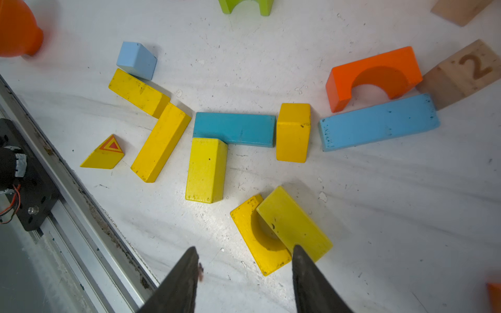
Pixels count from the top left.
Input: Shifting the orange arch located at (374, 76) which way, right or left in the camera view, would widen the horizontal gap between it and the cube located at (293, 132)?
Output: right
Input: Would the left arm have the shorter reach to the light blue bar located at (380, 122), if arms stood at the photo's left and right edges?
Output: no
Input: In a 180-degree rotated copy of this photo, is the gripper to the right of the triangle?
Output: no
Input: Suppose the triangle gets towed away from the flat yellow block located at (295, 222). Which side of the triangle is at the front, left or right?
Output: left
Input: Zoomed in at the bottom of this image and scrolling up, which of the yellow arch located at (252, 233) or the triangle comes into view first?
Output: the yellow arch
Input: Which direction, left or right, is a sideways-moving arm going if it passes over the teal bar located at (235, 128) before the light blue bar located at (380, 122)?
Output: right
